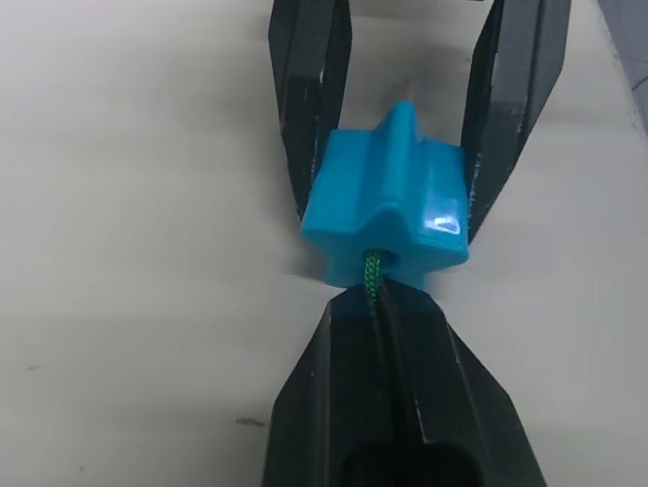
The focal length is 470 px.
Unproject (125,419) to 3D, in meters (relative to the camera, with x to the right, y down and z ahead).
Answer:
(-0.039, 0.034, 0.090)

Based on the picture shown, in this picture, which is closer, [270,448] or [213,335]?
[270,448]

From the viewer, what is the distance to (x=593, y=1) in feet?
0.574

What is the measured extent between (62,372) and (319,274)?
57mm

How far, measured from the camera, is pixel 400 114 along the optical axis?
99 mm

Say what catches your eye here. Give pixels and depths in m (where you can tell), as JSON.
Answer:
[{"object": "sky blue block", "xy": [389, 208], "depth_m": 0.086}, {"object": "lace", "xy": [370, 272]}]

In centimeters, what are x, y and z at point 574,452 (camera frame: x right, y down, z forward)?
(4.9, 4.1, 8.9)

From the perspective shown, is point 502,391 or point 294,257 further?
point 294,257

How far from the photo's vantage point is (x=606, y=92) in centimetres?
14.8

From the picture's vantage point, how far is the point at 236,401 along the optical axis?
92 millimetres

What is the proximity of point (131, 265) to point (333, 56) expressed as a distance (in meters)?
0.066

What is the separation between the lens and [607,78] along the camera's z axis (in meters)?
0.152

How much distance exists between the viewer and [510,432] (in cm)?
6.1

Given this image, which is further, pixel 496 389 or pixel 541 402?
pixel 541 402

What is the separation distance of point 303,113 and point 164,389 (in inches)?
2.50

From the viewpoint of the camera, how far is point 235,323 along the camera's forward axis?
101mm

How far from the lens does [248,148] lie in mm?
128

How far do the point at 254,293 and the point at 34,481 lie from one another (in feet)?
0.175
